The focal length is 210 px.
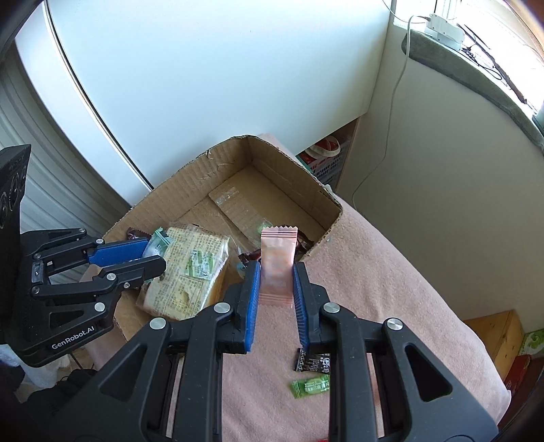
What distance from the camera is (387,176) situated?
0.614 meters

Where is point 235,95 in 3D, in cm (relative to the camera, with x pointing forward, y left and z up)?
(25.9, 5.4, 16.9)

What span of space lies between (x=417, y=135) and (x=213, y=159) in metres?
0.522

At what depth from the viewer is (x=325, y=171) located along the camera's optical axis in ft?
2.423

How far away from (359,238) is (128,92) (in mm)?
318

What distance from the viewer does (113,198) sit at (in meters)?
0.344

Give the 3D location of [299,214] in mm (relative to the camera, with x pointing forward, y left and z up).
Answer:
(259, -33, 0)

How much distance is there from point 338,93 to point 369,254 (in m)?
0.371

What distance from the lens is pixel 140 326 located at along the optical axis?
0.176 m

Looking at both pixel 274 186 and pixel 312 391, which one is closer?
pixel 312 391

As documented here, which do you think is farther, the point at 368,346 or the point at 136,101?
the point at 136,101

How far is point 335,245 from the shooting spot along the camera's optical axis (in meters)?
0.242

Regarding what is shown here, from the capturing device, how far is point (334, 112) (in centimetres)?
45.1

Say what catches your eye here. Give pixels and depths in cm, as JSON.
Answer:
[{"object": "pink packet", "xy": [278, 253], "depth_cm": 11.8}]

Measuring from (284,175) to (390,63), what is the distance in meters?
0.467

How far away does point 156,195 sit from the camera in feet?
0.737

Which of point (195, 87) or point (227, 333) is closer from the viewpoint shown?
point (227, 333)

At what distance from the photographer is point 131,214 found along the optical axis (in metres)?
0.210
